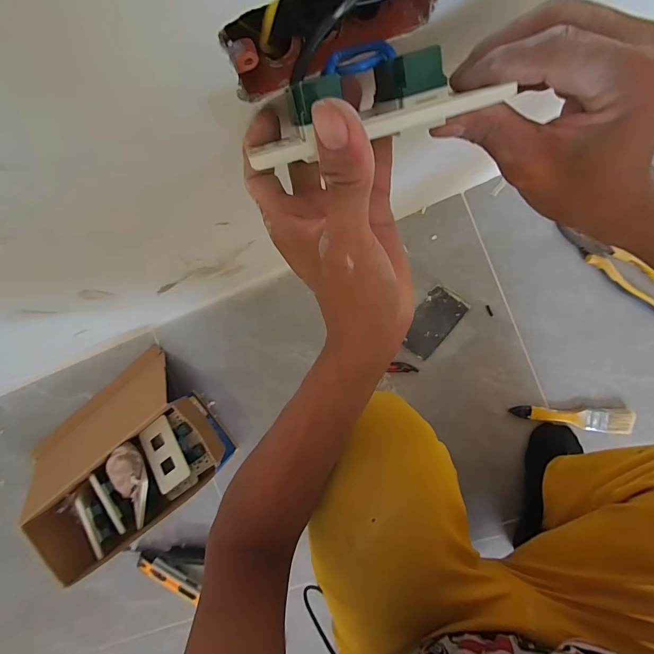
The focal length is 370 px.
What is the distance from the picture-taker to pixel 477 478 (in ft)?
2.105

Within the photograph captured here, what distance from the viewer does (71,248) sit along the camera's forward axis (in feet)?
1.094

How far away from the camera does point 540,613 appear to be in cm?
37.9

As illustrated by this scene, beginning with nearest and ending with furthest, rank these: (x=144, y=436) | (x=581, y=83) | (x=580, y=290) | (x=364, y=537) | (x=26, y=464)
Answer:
(x=581, y=83) < (x=364, y=537) < (x=580, y=290) < (x=144, y=436) < (x=26, y=464)

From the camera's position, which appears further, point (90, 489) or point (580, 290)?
point (90, 489)

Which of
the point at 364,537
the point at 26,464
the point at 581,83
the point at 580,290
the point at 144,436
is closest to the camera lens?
the point at 581,83

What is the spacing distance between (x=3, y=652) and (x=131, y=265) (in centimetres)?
87.7

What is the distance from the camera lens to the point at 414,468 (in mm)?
296

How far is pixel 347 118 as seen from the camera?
13.5cm

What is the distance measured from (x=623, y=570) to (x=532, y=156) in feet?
1.248

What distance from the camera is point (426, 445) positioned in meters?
0.307

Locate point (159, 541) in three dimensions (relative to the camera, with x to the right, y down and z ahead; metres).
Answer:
(-0.323, 0.414, 0.720)

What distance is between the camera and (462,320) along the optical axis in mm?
629

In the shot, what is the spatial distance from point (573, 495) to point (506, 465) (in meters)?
0.145

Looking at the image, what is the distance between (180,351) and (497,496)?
0.619m

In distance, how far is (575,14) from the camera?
0.158 m

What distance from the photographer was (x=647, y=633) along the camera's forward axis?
1.053 ft

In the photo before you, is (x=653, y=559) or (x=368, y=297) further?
(x=653, y=559)

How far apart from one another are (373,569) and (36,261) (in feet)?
1.213

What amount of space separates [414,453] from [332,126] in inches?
9.80

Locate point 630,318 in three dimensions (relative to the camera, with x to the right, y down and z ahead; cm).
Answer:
(46.9, -1.4, 57.7)

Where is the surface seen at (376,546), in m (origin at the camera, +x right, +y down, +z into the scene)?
(0.040, 0.177, 0.302)

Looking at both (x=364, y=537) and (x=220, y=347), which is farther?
(x=220, y=347)
